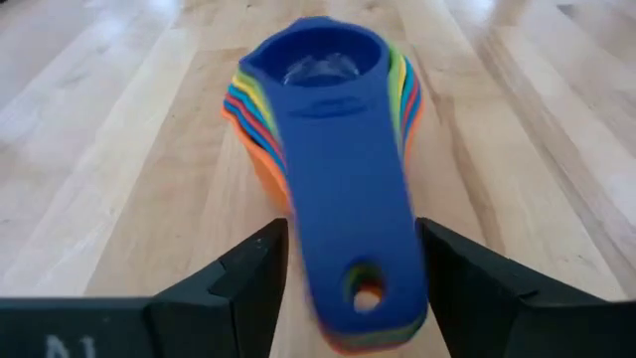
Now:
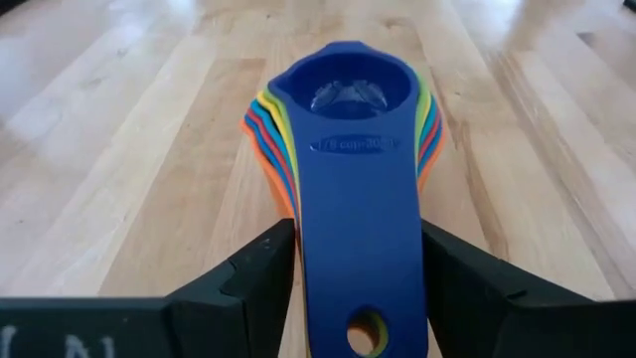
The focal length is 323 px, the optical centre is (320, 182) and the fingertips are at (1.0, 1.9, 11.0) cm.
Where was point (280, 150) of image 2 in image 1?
[263, 126]
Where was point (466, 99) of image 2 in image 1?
[449, 75]
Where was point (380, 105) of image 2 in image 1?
[353, 76]
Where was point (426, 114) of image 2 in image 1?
[403, 82]
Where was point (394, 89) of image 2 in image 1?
[364, 58]
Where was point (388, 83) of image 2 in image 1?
[359, 53]
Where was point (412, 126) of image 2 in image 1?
[385, 89]
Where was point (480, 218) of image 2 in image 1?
[468, 190]
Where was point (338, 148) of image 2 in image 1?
[314, 111]
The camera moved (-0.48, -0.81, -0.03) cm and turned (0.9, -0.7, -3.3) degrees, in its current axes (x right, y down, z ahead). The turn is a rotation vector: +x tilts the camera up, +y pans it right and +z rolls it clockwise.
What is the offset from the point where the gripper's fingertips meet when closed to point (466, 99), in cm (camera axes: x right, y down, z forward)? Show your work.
Same point in image 1: (449, 75)
Lens distortion: small, but there's too little parallax to triangulate reliably
Depth ≈ 23.7 cm
Right of the camera = (x - centre x) * depth / focal length = (466 - 320) * 23.7 / 323 = 10.7 cm
Down from the camera = (y - centre y) * depth / focal length = (99 - 182) * 23.7 / 323 = -6.1 cm
From the fingertips = (right, down, depth) - fingertips = (10.7, -6.1, 23.7) - (1.0, 1.9, 11.0) = (9.7, -8.0, 12.7) cm
Between the fingers? no
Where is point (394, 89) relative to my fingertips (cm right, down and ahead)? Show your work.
Same point in image 1: (364, 58)
Lens distortion: small
Corrected for the turn = (364, 58) rotated by (-0.9, 0.7, 3.3) degrees = (375, 66)
Shift in y = 66 - 89 = -23 px
Pixels from centre = 66 - 182 = -116 px
Depth = (focal length * move down - pixels from centre * move ahead) / shift = (323 * (-0.81) - (-116) * (-0.03)) / (-23) = (-261.63 - 3.48) / (-23) = -265.11 / (-23) = 11.5 cm
Right of the camera = (x - centre x) * depth / focal length = (394 - 320) * 11.5 / 323 = 2.6 cm
Down from the camera = (y - centre y) * depth / focal length = (89 - 182) * 11.5 / 323 = -3.3 cm
From the fingertips = (right, down, depth) - fingertips = (2.6, -3.3, 11.5) - (1.0, 1.9, 11.0) = (1.6, -5.2, 0.5) cm
Between the fingers? no
